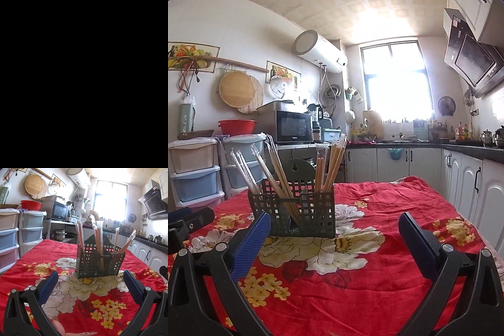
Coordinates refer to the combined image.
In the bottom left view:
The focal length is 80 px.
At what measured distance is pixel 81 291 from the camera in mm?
214

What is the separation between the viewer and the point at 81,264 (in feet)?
0.829

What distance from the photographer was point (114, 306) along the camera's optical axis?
0.538ft

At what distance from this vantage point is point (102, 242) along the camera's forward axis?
234mm

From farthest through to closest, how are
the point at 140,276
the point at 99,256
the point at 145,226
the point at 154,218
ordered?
the point at 145,226, the point at 154,218, the point at 140,276, the point at 99,256

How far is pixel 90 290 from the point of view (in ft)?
0.716

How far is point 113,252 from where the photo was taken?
1.083 ft

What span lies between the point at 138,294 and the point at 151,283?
323mm

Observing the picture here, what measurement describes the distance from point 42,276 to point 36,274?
0.026 meters

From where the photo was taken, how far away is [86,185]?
1710 mm

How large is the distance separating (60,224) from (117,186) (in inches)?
95.79

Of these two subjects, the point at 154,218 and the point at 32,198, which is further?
the point at 154,218

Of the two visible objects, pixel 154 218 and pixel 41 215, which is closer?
pixel 41 215

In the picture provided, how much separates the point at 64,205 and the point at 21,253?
3.060ft

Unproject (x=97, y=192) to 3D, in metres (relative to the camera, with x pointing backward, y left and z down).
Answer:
(-2.206, -0.450, -2.074)

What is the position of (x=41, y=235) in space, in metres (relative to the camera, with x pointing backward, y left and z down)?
(-0.916, 0.556, -0.213)

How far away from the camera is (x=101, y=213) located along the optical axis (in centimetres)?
235.6

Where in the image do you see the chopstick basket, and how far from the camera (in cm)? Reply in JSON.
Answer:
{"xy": [98, 264], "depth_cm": 26.9}
